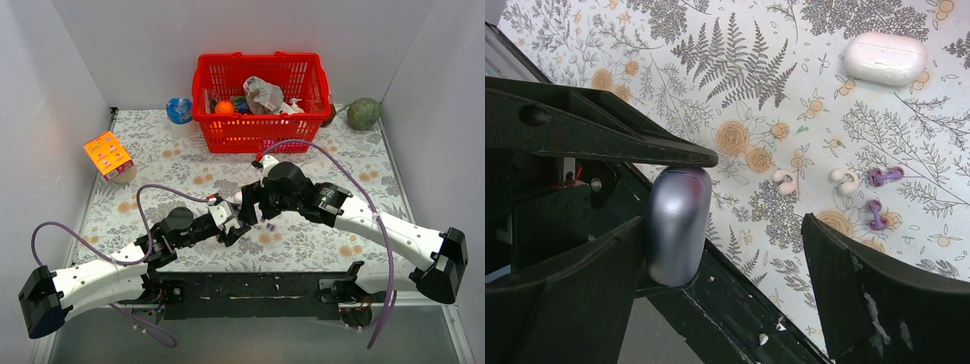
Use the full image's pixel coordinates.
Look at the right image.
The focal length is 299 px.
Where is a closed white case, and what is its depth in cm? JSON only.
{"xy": [885, 58], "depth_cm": 25.5}
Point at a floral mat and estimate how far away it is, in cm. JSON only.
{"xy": [735, 68], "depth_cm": 33.6}
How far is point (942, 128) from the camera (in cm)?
26.1
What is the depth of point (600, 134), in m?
0.12
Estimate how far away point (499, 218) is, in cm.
13.2
